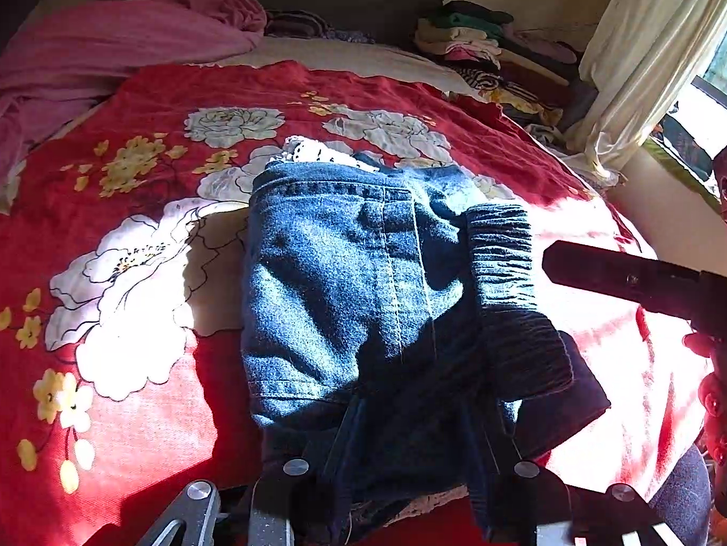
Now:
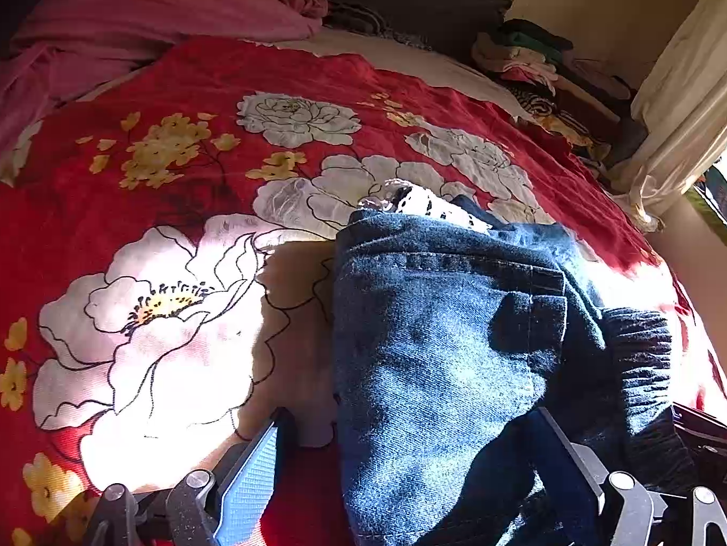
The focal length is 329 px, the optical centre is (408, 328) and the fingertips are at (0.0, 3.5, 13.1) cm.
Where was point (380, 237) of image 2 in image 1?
[274, 179]
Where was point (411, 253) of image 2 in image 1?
[290, 184]
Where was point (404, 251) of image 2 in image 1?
[286, 183]
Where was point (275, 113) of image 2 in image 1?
[214, 123]
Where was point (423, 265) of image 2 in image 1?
[297, 191]
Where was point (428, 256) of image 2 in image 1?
[301, 184]
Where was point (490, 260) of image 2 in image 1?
[350, 183]
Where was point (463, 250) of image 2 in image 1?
[328, 178]
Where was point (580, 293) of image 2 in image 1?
[433, 199]
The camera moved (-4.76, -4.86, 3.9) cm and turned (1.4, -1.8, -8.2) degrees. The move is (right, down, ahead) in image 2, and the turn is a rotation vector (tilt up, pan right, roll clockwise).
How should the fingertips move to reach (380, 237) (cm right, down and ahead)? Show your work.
In image 1: (274, 179)
Lens distortion: too large to triangulate
Estimated depth ≈ 11.6 cm
Right of the camera = (x - centre x) * depth / focal length = (380 - 408) * 11.6 / 329 = -1.0 cm
Down from the camera = (y - centre y) * depth / focal length = (237 - 328) * 11.6 / 329 = -3.2 cm
Offset = (right, down, depth) - fingertips = (-1.0, -3.2, 11.6) - (0.0, 3.5, 13.1) = (-1.0, -6.7, -1.5) cm
Between the fingers? no
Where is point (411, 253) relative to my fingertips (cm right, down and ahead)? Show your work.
In image 1: (290, 184)
Lens distortion: too large to triangulate
Estimated depth ≈ 11.3 cm
Right of the camera = (x - centre x) * depth / focal length = (411 - 408) * 11.3 / 329 = 0.1 cm
Down from the camera = (y - centre y) * depth / focal length = (253 - 328) * 11.3 / 329 = -2.6 cm
Offset = (right, down, depth) - fingertips = (0.1, -2.6, 11.3) - (0.0, 3.5, 13.1) = (0.1, -6.1, -1.8) cm
Between the fingers? no
